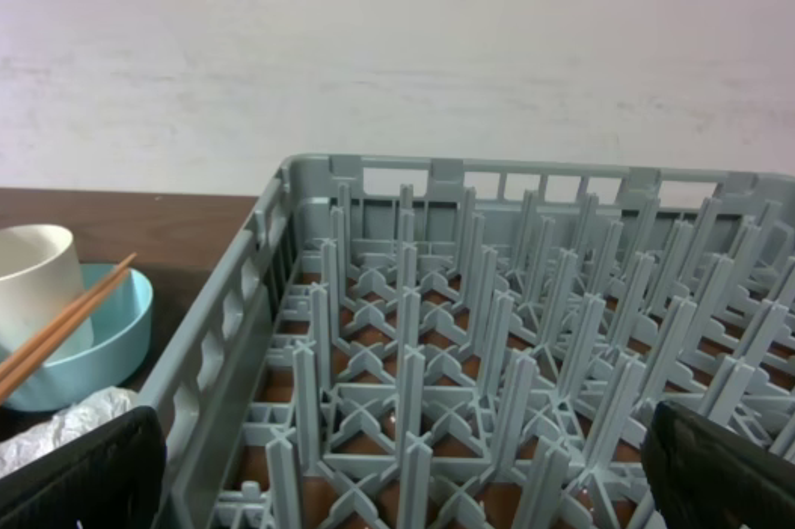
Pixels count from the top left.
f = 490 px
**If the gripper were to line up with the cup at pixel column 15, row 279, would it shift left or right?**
left

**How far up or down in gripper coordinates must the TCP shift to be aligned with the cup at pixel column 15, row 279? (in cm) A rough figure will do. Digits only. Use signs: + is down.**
5

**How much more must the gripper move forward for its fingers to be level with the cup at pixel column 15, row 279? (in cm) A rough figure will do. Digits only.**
17

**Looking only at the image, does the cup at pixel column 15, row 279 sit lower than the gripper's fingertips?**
no

